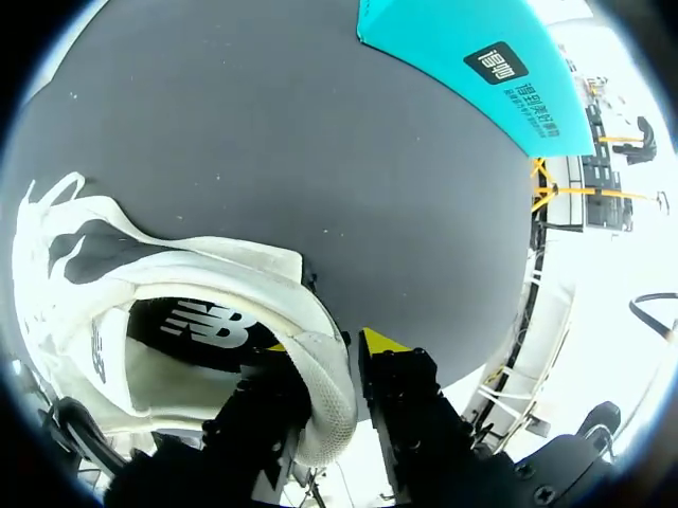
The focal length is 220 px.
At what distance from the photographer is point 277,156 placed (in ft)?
0.464

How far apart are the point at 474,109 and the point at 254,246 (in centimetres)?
30.7

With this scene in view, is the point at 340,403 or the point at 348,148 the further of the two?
the point at 348,148

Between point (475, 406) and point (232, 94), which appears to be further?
point (475, 406)

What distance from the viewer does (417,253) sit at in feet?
0.650

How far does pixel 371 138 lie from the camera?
0.543ft

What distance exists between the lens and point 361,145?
0.537ft

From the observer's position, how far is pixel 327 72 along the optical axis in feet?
0.470

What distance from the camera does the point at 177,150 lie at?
0.113 m

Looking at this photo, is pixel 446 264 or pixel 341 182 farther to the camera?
pixel 446 264

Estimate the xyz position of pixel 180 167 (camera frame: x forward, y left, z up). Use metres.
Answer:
(0.117, 0.107, 0.055)

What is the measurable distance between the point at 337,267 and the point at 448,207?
5.20 inches

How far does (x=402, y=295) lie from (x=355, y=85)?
193 mm

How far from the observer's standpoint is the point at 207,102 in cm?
11.5

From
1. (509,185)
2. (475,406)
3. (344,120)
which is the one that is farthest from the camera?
(475,406)

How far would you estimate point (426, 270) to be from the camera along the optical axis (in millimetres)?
206

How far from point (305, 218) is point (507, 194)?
0.303m

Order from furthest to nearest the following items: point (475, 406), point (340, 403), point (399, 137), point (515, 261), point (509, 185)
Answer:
point (475, 406), point (515, 261), point (509, 185), point (399, 137), point (340, 403)

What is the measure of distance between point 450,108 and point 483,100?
60mm

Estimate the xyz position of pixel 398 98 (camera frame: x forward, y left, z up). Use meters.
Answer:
(0.171, -0.056, 0.141)

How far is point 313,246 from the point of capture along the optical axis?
16.0cm

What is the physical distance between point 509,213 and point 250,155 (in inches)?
13.55

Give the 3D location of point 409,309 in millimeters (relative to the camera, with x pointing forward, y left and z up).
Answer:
(204, -68, -59)
